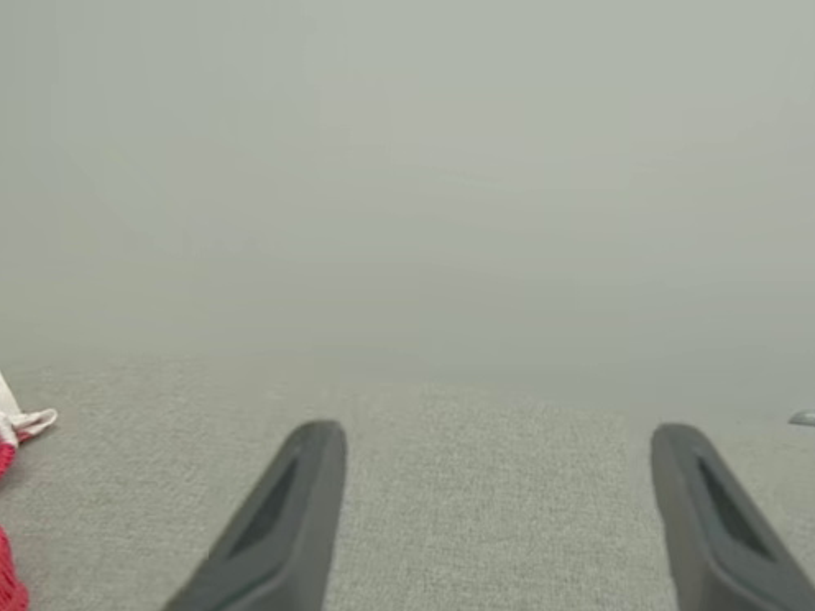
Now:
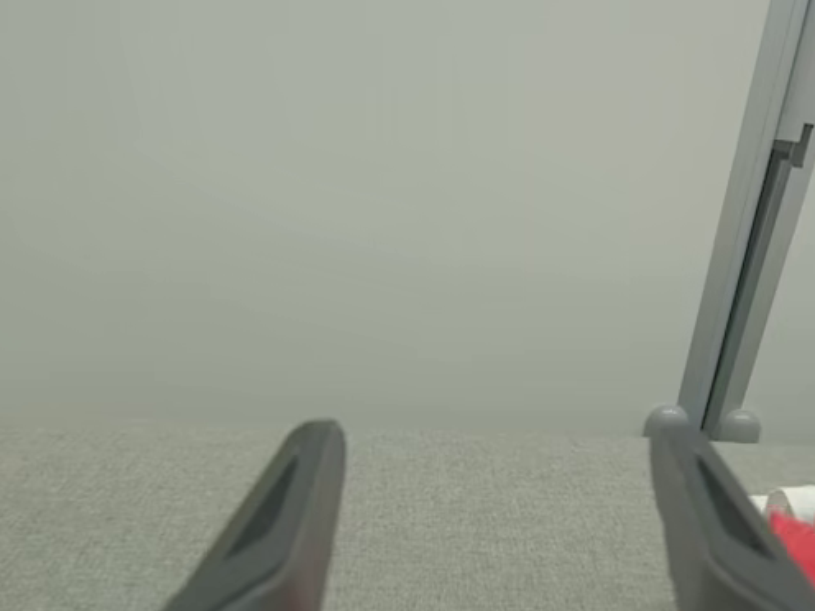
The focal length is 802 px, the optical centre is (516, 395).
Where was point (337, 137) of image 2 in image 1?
[524, 140]
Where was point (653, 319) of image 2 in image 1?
[802, 324]
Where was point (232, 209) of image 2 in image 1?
[425, 201]
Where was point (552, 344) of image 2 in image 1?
[703, 341]
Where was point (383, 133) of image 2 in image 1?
[565, 138]
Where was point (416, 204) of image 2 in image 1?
[589, 204]
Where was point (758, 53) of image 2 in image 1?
out of view
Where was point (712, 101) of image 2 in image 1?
out of view
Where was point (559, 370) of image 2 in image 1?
[707, 367]
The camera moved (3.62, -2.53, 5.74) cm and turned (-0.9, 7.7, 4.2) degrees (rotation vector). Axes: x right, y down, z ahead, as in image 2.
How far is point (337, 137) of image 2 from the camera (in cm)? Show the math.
In image 1: (524, 140)
Lens distortion: small
Corrected for the turn = (524, 140) rotated by (0.9, -7.7, -4.2) degrees = (396, 128)
Parallax in x = 396 − 337 = 59 px
Pixels from centre = 396 − 516 = -120 px
Depth = (focal length × move right − pixels from centre × move ahead) ÷ parallax = (802 × 3.62 − (-120) × 5.74) ÷ 59 = (2903.24 − (-688.8)) ÷ 59 = 3592.04 ÷ 59 = 60.9 cm
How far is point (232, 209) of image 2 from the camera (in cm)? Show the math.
In image 1: (425, 201)
Lens distortion: small
Corrected for the turn = (425, 201) rotated by (0.9, -7.7, -4.2) degrees = (298, 194)
Parallax in x = 298 − 232 = 66 px
Pixels from centre = 298 − 516 = -218 px
Depth = (focal length × move right − pixels from centre × move ahead) ÷ parallax = (802 × 3.62 − (-218) × 5.74) ÷ 66 = (2903.24 − (-1251.32)) ÷ 66 = 4154.56 ÷ 66 = 62.9 cm
